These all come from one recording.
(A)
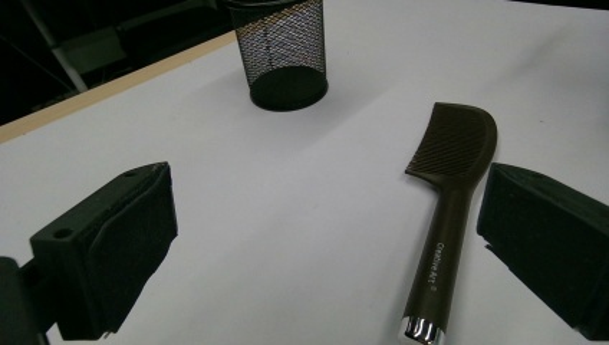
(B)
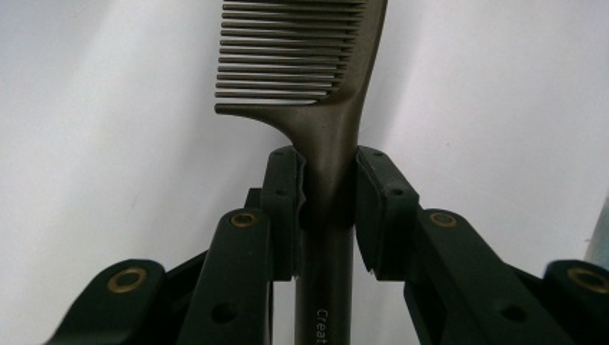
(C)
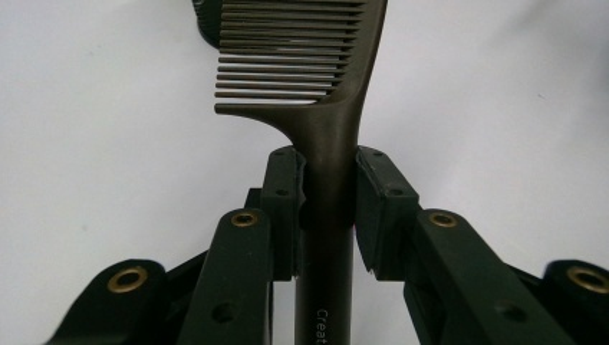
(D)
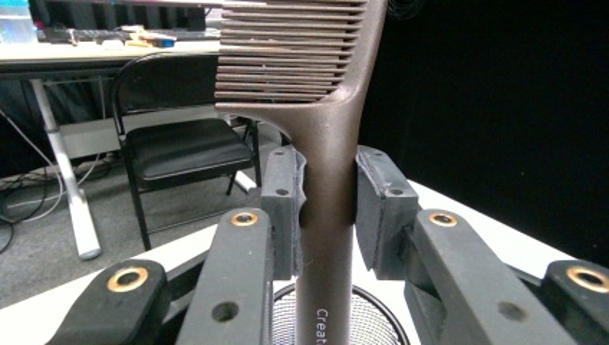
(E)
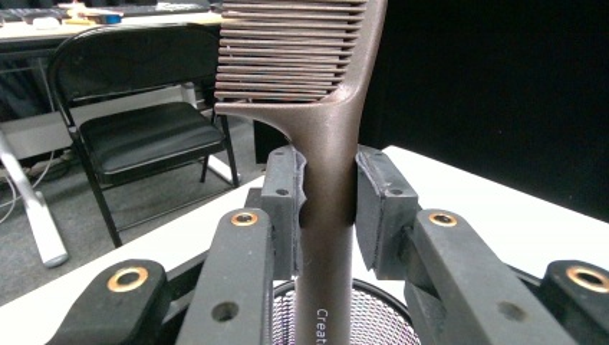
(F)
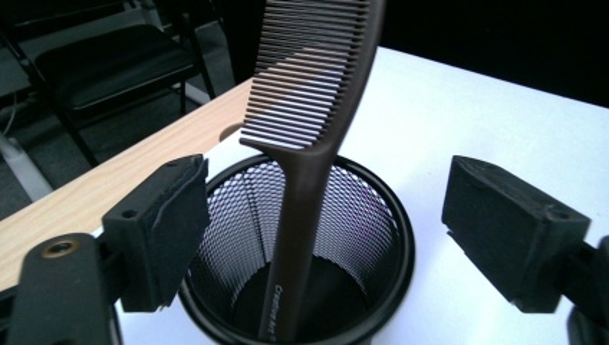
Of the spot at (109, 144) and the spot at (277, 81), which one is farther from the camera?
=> spot at (109, 144)
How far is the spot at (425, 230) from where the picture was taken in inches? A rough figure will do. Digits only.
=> 9
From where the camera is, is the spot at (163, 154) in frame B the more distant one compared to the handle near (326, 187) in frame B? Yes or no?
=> Yes.
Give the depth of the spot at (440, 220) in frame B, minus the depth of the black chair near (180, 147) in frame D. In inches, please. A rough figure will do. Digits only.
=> -39
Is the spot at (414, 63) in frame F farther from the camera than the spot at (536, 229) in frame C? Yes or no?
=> Yes.
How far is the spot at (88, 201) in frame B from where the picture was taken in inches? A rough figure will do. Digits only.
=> 5
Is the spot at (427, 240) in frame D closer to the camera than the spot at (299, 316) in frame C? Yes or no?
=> Yes.
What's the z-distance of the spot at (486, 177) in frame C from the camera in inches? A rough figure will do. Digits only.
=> 8
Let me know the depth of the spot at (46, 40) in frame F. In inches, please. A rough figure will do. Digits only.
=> 45
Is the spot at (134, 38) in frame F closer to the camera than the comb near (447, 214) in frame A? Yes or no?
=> No.
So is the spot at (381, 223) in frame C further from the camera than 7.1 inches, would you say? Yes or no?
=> No.
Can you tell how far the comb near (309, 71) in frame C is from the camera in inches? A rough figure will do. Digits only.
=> 4
